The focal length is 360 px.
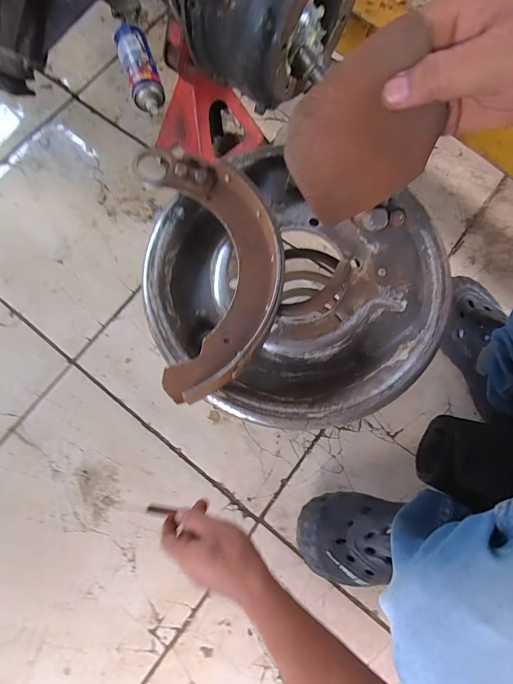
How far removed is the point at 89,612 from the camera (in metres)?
0.526

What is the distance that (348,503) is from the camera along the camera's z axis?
520 mm

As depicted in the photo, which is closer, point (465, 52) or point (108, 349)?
point (465, 52)

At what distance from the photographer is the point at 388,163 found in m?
0.243

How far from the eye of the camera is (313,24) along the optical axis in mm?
390

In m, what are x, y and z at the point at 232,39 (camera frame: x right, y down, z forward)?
(-0.025, -0.314, 0.378)

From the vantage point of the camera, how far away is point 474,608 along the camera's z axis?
15.9cm

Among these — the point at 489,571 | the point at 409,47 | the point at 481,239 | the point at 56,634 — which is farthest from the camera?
the point at 481,239

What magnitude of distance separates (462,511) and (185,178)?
44.8 centimetres

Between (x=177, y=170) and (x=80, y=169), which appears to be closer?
(x=177, y=170)

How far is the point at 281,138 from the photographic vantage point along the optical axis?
68.1 cm

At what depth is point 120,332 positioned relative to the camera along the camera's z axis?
2.066ft

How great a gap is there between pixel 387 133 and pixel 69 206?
64.6 cm

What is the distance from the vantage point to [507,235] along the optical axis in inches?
26.12

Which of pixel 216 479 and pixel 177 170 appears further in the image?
pixel 216 479

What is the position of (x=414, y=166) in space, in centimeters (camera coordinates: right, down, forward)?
(10.8, -12.0, 24.9)

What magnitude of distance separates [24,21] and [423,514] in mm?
841

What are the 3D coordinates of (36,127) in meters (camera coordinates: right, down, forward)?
(-0.441, -0.431, 0.729)

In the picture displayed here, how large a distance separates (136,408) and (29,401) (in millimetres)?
179

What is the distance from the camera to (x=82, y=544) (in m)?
0.546

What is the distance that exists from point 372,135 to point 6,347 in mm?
656

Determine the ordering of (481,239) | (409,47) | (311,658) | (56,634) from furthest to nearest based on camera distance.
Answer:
(481,239) > (56,634) > (311,658) > (409,47)

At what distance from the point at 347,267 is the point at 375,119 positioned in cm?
12.3
